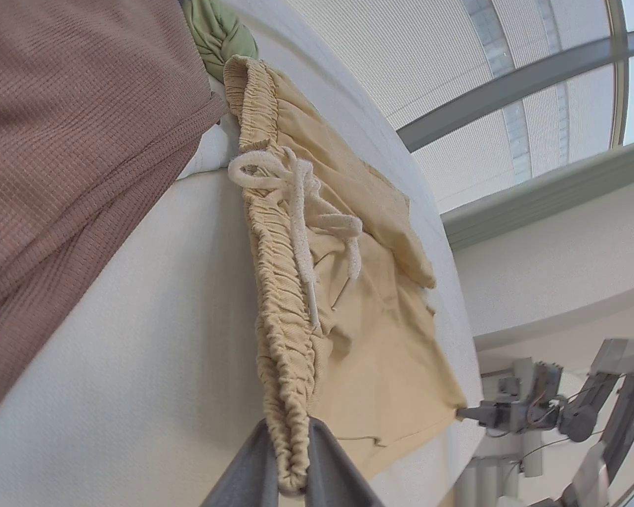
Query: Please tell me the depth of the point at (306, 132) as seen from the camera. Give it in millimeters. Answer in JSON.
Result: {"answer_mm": 197}
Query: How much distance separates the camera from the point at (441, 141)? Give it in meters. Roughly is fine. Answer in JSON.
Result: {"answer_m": 1.43}
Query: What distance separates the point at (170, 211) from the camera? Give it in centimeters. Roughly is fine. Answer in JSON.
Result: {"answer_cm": 13}
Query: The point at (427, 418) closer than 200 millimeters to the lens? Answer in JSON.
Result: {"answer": false}
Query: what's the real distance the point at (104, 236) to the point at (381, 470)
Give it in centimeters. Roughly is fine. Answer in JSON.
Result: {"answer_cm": 29}
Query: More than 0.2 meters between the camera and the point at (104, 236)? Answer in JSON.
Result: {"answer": false}
